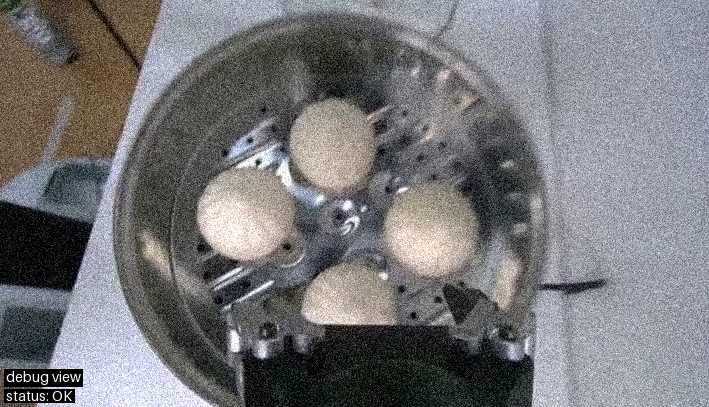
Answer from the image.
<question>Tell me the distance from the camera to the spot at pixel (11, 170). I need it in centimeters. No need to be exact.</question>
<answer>124</answer>
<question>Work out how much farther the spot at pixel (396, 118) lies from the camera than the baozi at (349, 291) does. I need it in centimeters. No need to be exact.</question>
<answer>8</answer>
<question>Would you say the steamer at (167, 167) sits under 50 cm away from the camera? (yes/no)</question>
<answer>Yes.</answer>
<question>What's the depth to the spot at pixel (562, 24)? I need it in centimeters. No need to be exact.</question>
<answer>57</answer>
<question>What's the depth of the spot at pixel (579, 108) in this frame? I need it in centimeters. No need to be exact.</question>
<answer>53</answer>
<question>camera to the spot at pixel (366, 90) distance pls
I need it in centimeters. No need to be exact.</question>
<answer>35</answer>
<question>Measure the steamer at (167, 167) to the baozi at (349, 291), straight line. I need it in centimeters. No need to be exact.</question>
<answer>17</answer>
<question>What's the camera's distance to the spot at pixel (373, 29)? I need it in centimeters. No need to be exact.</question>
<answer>30</answer>
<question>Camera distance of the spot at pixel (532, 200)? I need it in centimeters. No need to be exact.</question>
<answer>25</answer>
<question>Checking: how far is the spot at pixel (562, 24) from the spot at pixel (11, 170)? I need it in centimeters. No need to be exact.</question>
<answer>165</answer>
